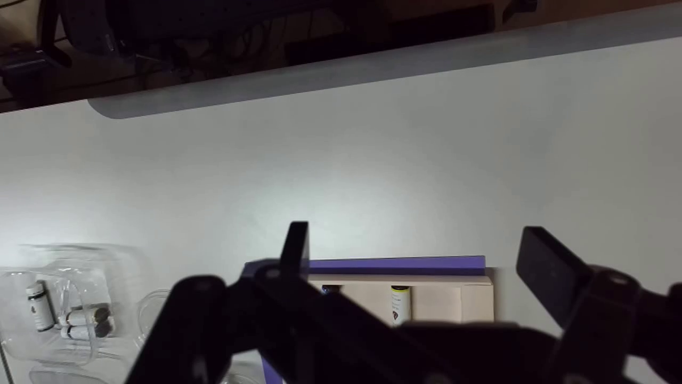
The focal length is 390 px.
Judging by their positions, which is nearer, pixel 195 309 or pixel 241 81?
pixel 195 309

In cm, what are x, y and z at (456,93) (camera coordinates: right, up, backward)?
(13.1, 11.7, -45.6)

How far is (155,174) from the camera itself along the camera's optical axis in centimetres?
56.7

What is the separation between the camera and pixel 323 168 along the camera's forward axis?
50.9 centimetres

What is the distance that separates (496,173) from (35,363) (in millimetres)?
839

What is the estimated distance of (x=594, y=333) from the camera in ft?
0.28

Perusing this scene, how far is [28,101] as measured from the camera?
161.7cm

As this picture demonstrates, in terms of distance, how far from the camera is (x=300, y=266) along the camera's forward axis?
12.7 centimetres

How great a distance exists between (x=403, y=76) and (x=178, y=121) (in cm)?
31.1

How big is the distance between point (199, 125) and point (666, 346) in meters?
0.53

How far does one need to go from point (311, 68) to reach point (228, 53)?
1.01 metres

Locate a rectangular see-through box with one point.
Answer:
(26, 352)

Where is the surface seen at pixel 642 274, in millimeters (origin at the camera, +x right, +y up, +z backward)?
(347, -94, -454)

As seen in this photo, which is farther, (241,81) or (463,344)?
(241,81)

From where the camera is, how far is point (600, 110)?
1.404ft

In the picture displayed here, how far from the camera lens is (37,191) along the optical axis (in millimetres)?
622

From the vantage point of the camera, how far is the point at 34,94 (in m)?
1.60

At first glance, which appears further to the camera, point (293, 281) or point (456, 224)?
point (456, 224)
